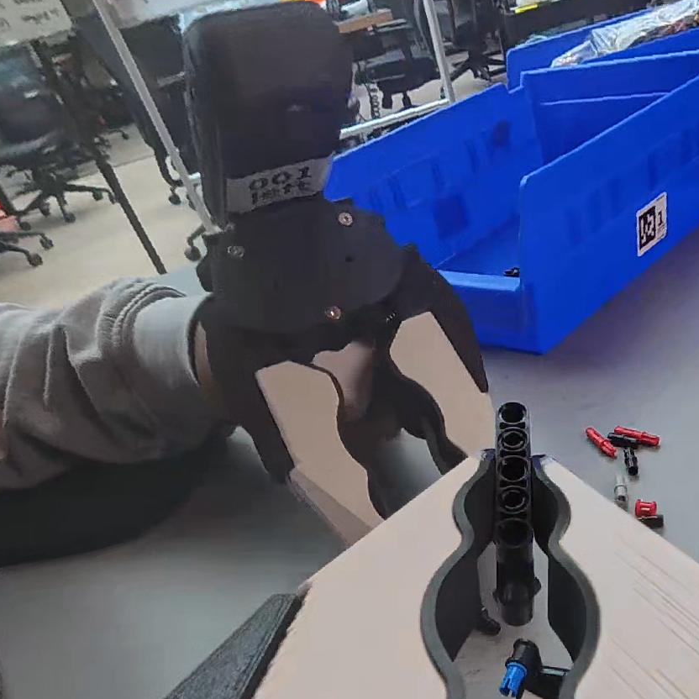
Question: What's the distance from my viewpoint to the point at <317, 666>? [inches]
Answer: around 3.1 inches

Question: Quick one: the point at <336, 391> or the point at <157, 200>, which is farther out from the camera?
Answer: the point at <157, 200>

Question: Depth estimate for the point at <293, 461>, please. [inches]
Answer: around 9.8 inches

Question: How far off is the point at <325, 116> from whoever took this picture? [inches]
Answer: around 9.7 inches

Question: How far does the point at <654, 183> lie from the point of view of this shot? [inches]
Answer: around 17.8 inches

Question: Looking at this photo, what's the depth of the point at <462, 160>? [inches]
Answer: around 24.3 inches

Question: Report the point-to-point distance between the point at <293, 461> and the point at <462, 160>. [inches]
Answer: around 17.0 inches

